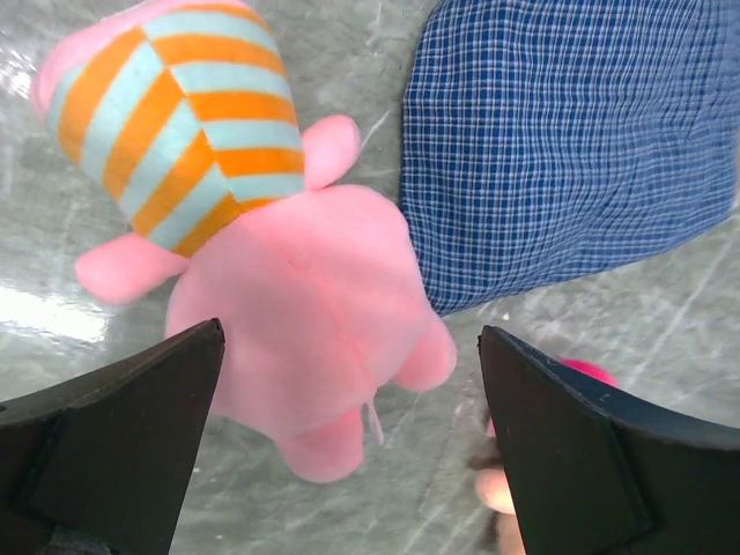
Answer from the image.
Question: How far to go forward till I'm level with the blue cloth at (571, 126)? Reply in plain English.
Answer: The blue cloth: 13.9 centimeters.

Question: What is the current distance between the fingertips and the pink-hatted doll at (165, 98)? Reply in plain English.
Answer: About 9.4 centimeters.

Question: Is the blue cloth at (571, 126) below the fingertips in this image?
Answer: No.

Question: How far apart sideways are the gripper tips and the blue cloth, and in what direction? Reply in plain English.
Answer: Estimate: 11.4 centimeters to the right.

